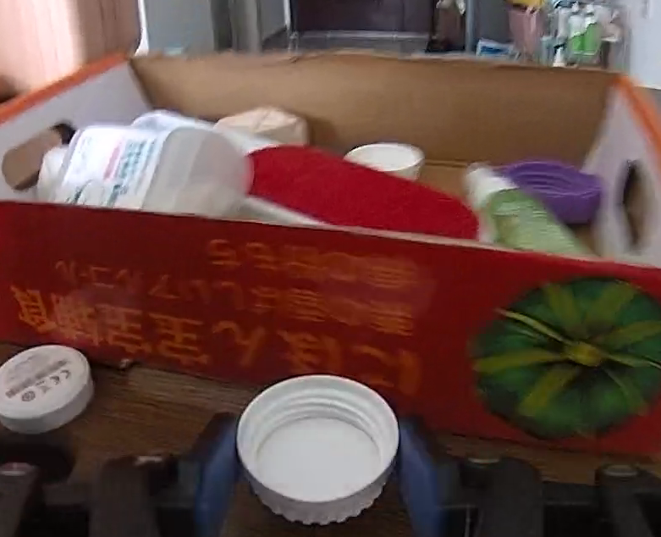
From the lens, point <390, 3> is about 442.2 cm away.
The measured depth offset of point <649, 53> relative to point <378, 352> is 136.3 cm.
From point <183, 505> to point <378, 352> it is 9.6 cm.
